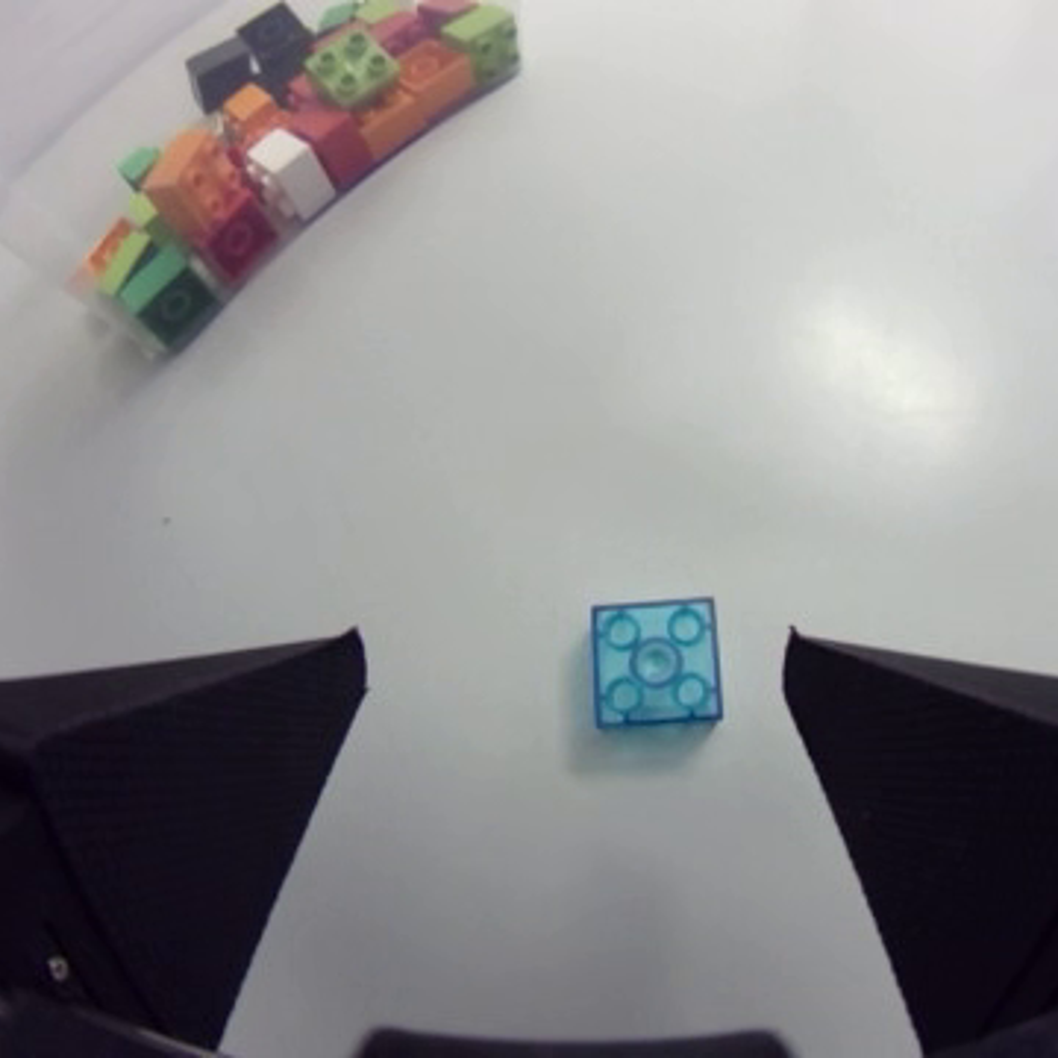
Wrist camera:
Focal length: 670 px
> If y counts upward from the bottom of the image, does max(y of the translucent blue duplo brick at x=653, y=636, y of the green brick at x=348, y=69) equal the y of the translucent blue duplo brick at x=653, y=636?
No
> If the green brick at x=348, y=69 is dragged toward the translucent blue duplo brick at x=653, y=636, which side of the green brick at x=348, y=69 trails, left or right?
Left
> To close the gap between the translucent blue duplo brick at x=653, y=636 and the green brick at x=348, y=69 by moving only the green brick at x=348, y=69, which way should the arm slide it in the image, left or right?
Right
